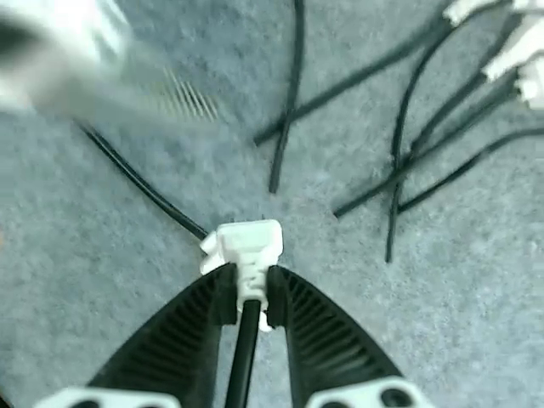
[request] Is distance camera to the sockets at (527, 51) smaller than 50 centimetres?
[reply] Yes
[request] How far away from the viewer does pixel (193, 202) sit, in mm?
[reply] About 208 millimetres
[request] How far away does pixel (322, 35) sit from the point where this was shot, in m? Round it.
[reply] About 0.21 metres
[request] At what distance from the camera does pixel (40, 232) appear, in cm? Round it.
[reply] About 20 centimetres
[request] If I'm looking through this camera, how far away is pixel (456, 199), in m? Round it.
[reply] About 0.23 metres
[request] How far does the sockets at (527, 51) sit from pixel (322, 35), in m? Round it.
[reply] About 0.12 metres
